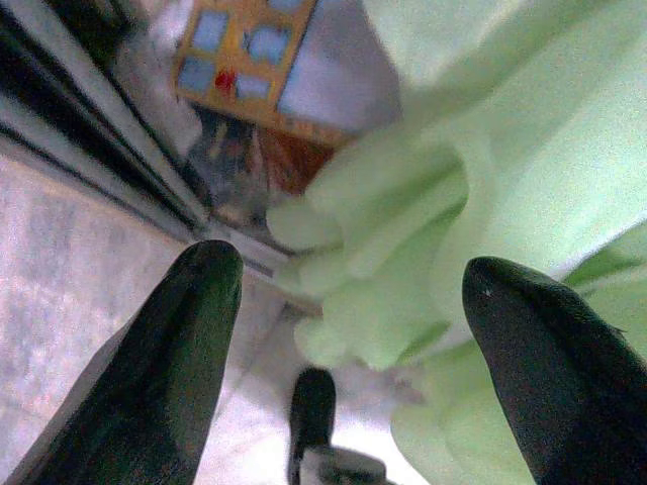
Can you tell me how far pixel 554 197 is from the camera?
0.110 meters

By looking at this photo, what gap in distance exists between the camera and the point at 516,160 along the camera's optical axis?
114mm

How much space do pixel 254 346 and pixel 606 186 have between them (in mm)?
589

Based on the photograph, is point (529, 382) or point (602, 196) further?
point (602, 196)

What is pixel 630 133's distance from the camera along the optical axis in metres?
0.098

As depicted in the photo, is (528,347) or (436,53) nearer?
(528,347)

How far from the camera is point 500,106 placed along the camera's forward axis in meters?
0.116

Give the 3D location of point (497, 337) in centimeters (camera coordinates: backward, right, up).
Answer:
(-8.8, 3.7, -2.1)

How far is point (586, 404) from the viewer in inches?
2.37

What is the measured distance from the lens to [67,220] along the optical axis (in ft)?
2.098

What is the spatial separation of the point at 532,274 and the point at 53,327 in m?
0.734

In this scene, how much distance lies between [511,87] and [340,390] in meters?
0.527

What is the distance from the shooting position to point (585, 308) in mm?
72

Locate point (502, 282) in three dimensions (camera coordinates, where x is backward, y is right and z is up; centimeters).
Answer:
(-8.5, 3.6, -0.8)

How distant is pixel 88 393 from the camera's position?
2.27 inches

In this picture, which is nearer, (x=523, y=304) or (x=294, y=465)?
(x=523, y=304)

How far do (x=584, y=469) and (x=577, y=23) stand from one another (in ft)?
0.317
